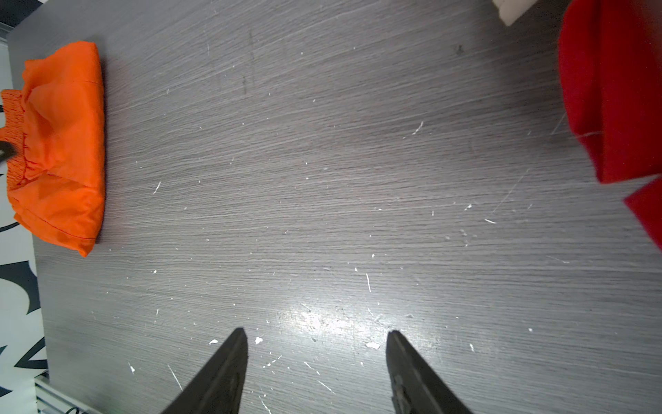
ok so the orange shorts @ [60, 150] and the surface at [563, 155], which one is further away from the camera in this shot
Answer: That would be the orange shorts @ [60, 150].
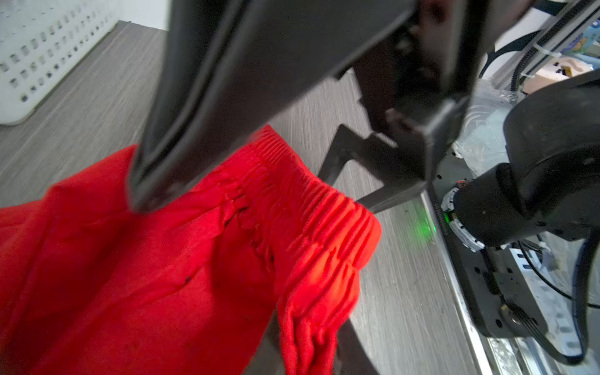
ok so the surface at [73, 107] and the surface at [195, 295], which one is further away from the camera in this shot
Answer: That would be the surface at [73, 107].
